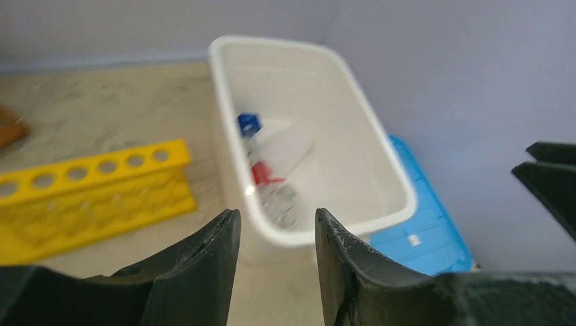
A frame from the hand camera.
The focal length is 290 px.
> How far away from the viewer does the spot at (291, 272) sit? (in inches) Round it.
around 18 in
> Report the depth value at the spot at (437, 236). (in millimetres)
around 591 mm
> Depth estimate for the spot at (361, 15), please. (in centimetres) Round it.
around 72 cm
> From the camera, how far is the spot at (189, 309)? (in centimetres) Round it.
around 7 cm
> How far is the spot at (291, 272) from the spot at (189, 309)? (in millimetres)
around 410 mm
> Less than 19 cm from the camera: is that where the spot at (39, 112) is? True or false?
false
